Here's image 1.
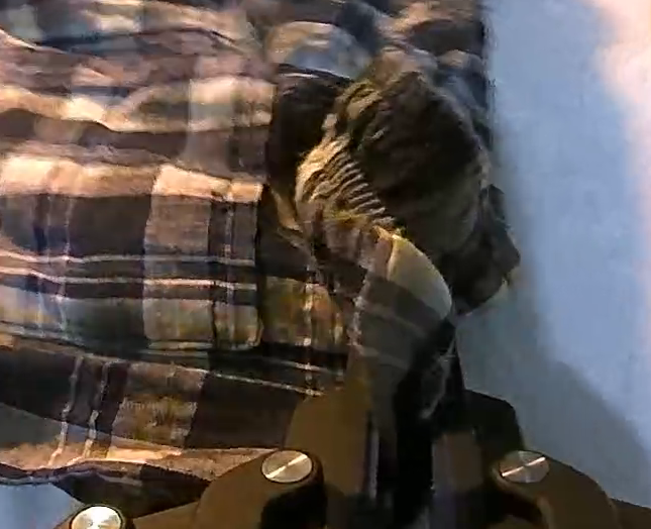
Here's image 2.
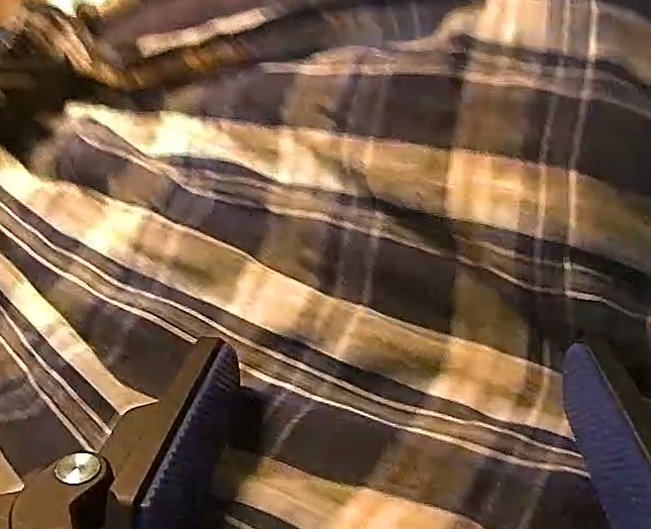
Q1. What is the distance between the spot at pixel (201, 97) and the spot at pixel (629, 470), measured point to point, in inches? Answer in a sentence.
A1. Measured point to point, the spot at pixel (201, 97) and the spot at pixel (629, 470) are 5.7 inches apart.

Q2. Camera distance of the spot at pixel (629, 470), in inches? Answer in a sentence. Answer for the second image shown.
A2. The range from the camera to the spot at pixel (629, 470) is 3.2 inches.

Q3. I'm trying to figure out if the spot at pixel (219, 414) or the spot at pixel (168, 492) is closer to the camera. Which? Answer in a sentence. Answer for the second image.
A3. Weighing the spot at pixel (219, 414) against the spot at pixel (168, 492) for camera distance, the nearer is the spot at pixel (168, 492).

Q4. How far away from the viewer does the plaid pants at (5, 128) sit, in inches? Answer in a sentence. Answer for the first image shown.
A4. The picture puts the plaid pants at (5, 128) at a depth of 7.1 inches.

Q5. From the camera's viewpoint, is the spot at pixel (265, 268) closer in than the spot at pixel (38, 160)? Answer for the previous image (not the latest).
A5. Yes.

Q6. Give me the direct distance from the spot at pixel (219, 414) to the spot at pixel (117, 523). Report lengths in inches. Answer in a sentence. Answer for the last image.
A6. The spot at pixel (219, 414) and the spot at pixel (117, 523) sit about 1.5 inches from each other.

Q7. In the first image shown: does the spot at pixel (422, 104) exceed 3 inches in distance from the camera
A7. Yes.

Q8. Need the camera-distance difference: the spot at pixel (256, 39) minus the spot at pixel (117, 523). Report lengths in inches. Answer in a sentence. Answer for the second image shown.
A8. How much farther the spot at pixel (256, 39) is than the spot at pixel (117, 523) from the camera: 3.6 inches.

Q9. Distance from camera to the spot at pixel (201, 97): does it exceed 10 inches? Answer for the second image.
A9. No.

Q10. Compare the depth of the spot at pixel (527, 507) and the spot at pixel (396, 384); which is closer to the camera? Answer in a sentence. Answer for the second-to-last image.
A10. When the spot at pixel (527, 507) and the spot at pixel (396, 384) are compared by distance to the camera, the closer is the spot at pixel (527, 507).

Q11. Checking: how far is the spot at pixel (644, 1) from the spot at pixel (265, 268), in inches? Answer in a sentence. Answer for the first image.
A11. The vector from the spot at pixel (644, 1) to the spot at pixel (265, 268) has a length of 7.9 inches.

